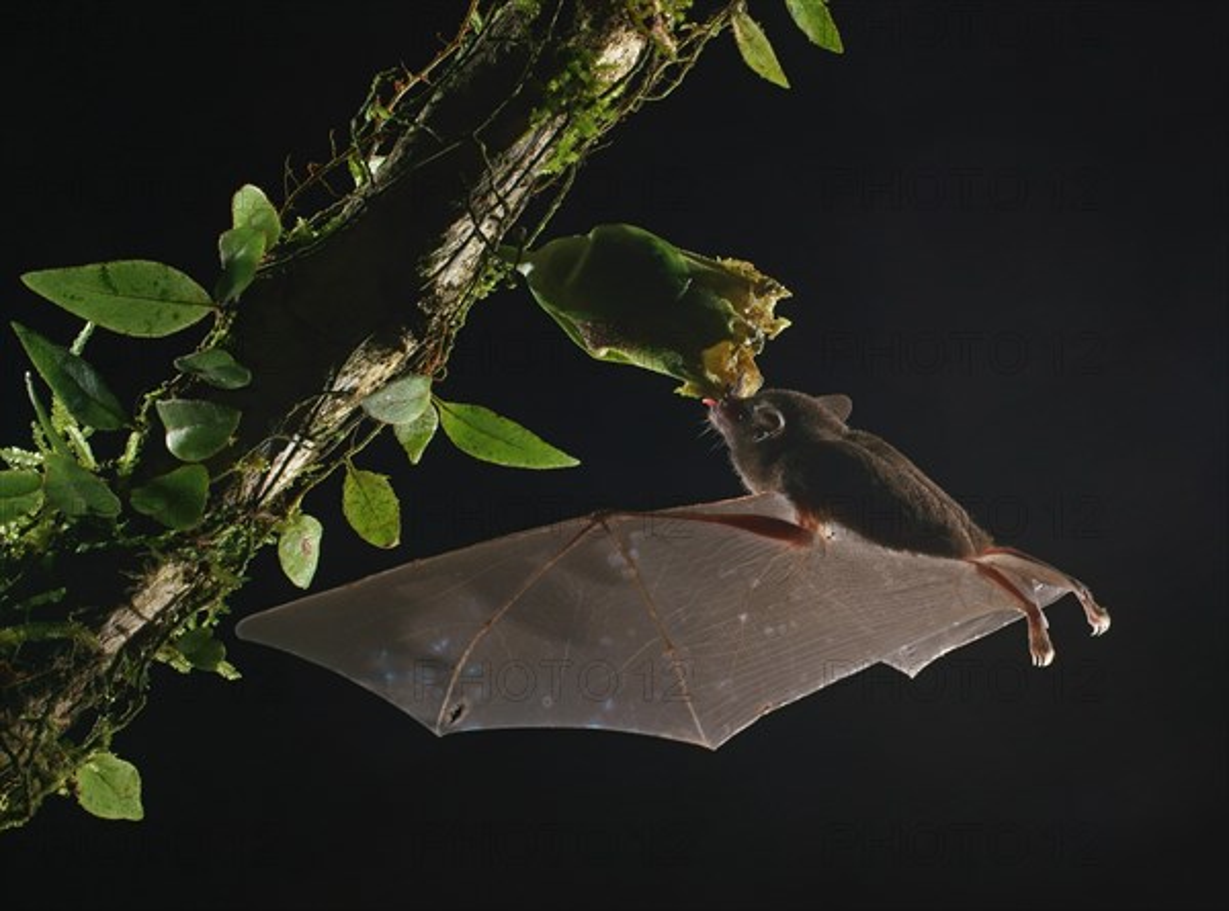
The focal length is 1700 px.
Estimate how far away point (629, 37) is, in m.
0.286
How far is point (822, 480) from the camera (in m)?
0.345
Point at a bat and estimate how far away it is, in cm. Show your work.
Location: (687, 594)
Edges: (244, 637), (1086, 588)
Span in the image = √((1086 - 244)² + (637 - 588)²) = 843 px
Physical span ≈ 19.1 cm
Distance from the camera = focal length · physical span / span in the image = 1700 · 19.1 / 843 = 38.5 cm
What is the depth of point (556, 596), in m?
0.386
